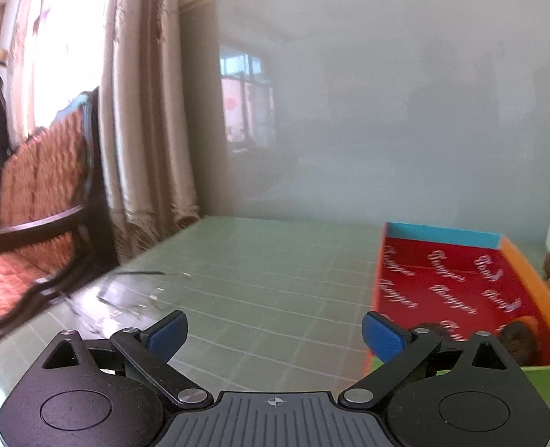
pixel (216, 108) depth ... 57.5 centimetres
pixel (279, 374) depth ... 19.0 centimetres
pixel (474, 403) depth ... 4.5 centimetres
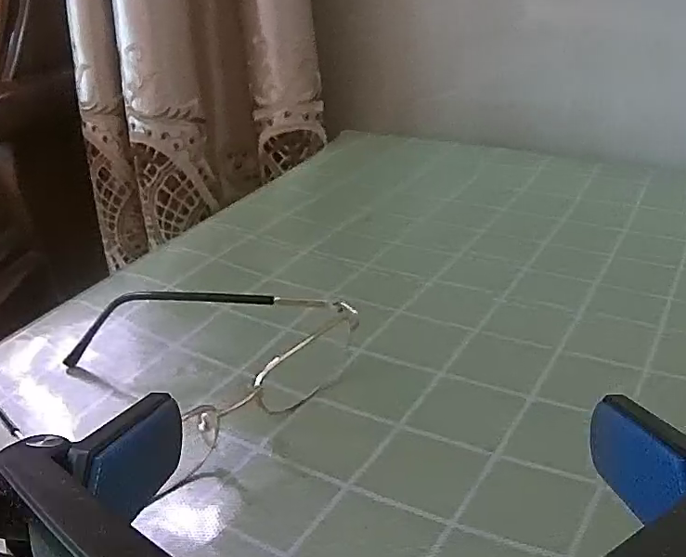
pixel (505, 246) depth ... 35.3 centimetres
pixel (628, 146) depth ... 47.5 centimetres
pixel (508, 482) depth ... 20.9 centimetres
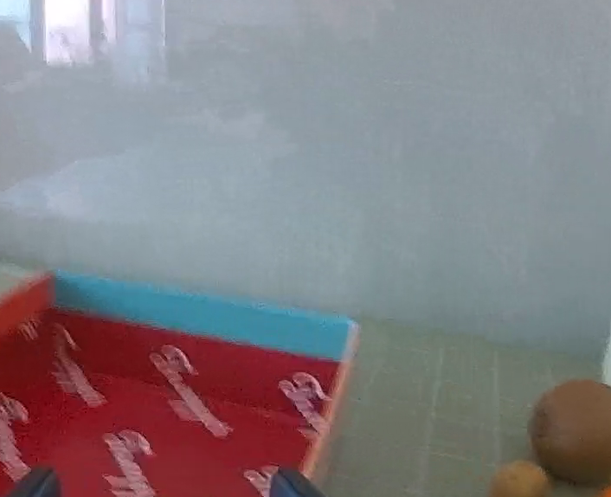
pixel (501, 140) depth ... 41.0 centimetres
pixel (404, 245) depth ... 44.6 centimetres
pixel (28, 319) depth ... 30.2 centimetres
